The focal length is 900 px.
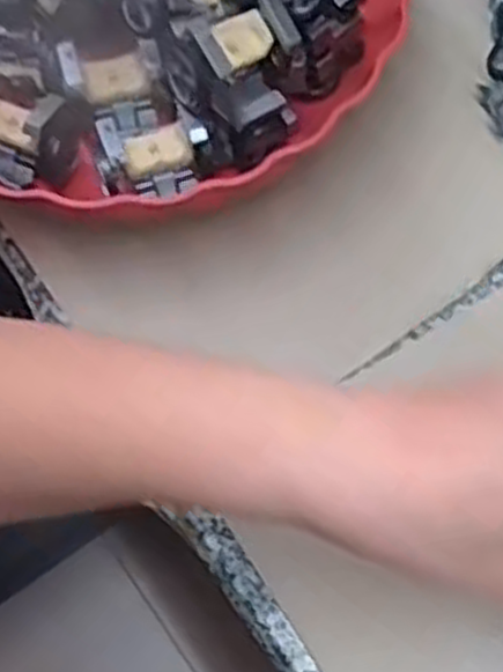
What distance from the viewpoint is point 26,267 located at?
1.385ft

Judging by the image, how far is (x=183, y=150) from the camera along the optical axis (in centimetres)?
41.7

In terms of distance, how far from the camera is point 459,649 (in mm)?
331

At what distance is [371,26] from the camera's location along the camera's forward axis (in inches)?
17.18

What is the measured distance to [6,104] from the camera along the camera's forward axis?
0.435 metres

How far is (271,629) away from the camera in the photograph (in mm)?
340

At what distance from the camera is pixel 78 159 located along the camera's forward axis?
430 mm

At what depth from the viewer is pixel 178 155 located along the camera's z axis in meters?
0.416

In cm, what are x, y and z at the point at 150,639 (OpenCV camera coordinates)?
(-12.5, 38.0, 110.2)

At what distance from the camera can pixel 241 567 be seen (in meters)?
0.353
